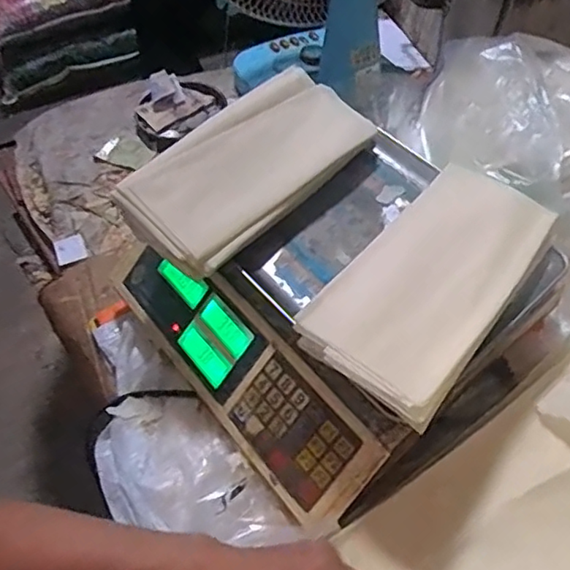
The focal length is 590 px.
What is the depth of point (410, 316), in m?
0.479
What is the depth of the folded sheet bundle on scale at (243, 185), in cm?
56.6
